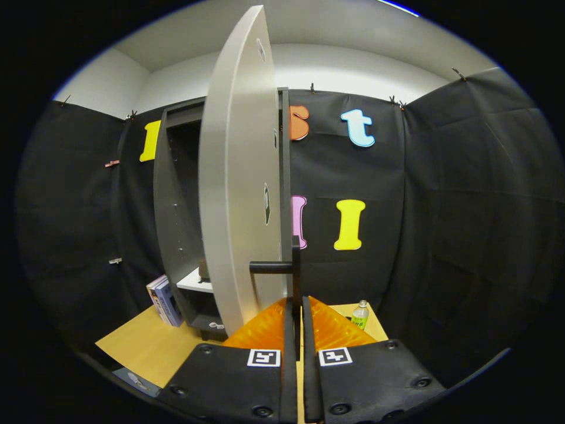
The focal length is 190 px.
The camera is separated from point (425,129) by 624 mm.
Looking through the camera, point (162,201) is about 449 mm away.
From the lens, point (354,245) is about 868 mm away.
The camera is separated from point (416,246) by 715 mm.
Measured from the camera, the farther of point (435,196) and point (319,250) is point (319,250).
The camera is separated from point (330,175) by 839 mm.
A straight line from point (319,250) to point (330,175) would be 401 mm long.
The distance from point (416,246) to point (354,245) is 311 mm.
